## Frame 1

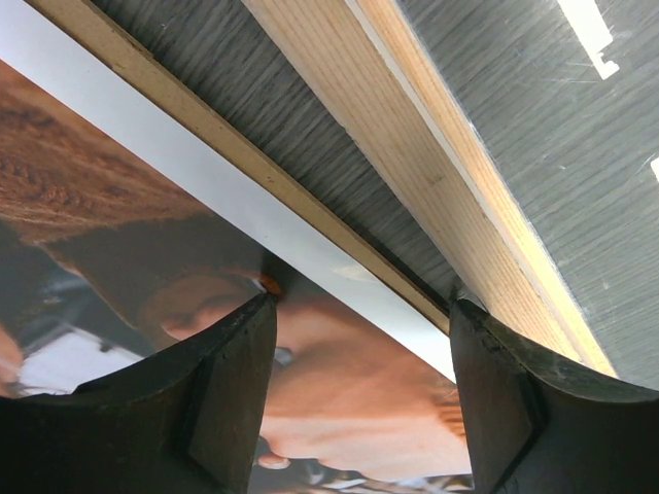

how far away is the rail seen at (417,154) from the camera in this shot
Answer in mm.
112

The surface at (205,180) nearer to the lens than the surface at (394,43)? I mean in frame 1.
No.

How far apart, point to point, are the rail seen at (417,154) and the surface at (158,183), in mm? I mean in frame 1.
69

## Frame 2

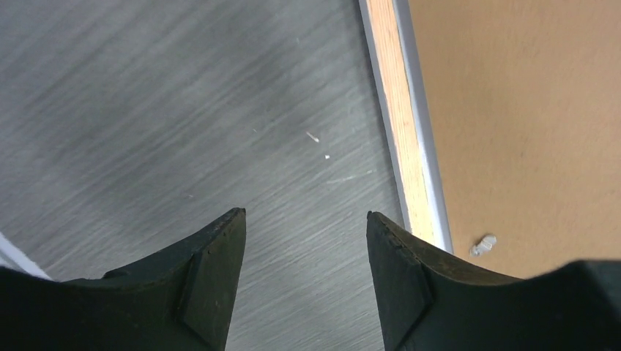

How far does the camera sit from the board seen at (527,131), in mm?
220

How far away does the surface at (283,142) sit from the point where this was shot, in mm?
222

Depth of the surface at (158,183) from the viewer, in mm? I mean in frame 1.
124

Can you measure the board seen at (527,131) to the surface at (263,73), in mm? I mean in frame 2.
187

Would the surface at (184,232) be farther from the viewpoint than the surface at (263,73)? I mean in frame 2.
Yes.

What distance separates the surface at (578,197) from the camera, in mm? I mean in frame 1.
119

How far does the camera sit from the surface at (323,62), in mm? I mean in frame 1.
101

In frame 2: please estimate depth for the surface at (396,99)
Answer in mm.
212

